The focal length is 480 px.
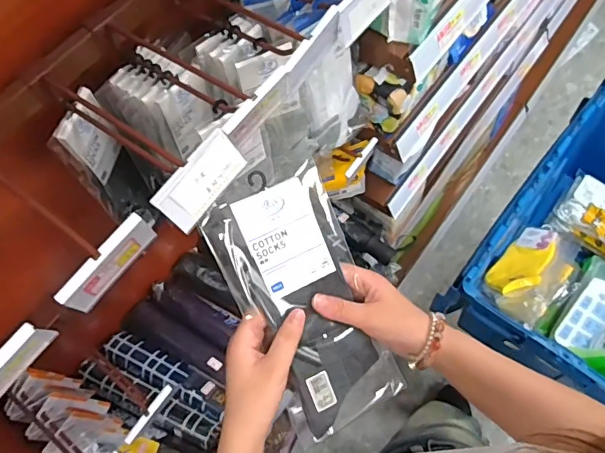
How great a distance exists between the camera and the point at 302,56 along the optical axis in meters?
0.435

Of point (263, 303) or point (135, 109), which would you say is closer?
point (263, 303)

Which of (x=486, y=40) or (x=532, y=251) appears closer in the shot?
(x=486, y=40)

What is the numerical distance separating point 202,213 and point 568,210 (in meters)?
0.949

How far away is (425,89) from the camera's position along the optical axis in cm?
71.7

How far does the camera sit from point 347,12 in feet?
1.503

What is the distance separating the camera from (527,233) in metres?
0.997

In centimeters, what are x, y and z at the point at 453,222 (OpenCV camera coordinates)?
(51.1, -1.2, 162.0)

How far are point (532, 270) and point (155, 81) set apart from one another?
0.718 m

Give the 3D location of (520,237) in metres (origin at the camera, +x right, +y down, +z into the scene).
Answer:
(0.457, 0.024, 0.993)

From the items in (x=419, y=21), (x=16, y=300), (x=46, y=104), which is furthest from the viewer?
(x=16, y=300)

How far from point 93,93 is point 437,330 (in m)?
0.426

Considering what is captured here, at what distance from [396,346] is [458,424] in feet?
1.109

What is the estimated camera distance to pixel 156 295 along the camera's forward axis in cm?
92.3

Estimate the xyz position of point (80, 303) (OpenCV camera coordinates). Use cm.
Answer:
(-16.7, 5.8, 37.3)

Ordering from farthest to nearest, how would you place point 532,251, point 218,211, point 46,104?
point 532,251
point 46,104
point 218,211

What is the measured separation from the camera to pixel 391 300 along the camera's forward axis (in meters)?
0.448

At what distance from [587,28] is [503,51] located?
3.787 ft

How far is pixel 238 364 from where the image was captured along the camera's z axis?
41.4 cm

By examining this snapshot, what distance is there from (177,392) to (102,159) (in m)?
0.468

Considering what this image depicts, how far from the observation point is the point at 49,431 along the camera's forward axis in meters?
0.623

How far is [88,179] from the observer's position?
0.545 m

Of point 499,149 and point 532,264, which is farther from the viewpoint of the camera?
point 499,149
